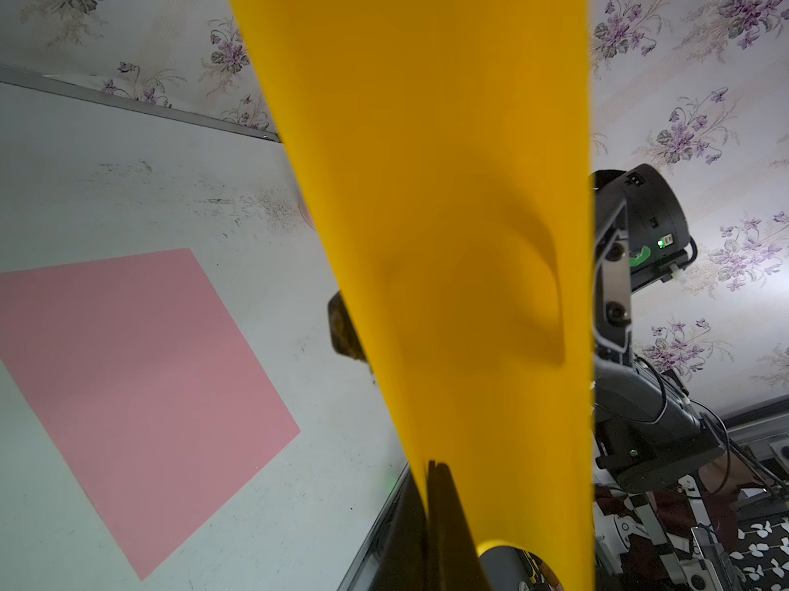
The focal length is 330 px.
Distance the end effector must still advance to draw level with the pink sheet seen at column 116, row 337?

The pink sheet seen at column 116, row 337: 24.0 cm.

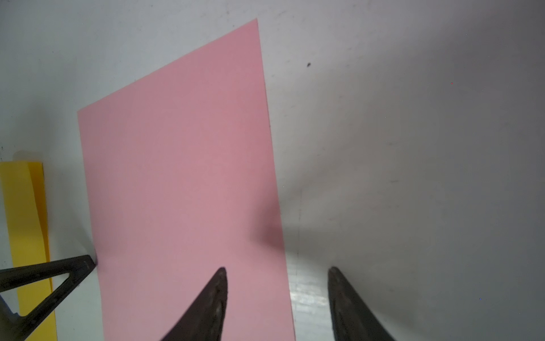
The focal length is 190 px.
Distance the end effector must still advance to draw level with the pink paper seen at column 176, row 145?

The pink paper seen at column 176, row 145: 6.5 cm.

